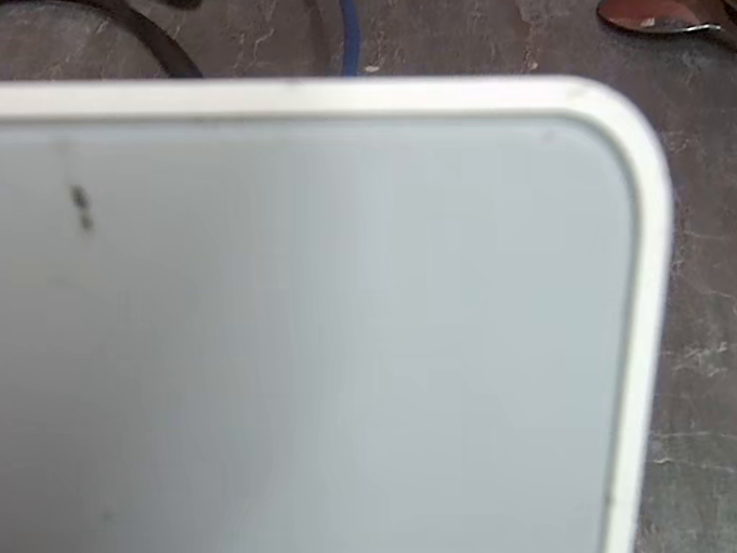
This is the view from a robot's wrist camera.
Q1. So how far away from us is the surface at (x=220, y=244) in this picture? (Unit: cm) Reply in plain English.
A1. The camera sees the surface at (x=220, y=244) at a depth of 5.9cm.

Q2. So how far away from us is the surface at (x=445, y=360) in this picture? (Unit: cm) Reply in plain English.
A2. The camera sees the surface at (x=445, y=360) at a depth of 6.4cm.

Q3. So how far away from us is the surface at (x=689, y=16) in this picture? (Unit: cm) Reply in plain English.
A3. The camera sees the surface at (x=689, y=16) at a depth of 31.6cm.

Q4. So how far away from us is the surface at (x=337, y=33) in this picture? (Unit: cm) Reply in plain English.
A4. The camera sees the surface at (x=337, y=33) at a depth of 33.4cm.

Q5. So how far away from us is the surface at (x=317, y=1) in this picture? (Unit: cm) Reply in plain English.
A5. The camera sees the surface at (x=317, y=1) at a depth of 35.0cm.

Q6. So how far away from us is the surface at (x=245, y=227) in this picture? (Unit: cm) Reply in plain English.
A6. The camera sees the surface at (x=245, y=227) at a depth of 5.9cm.

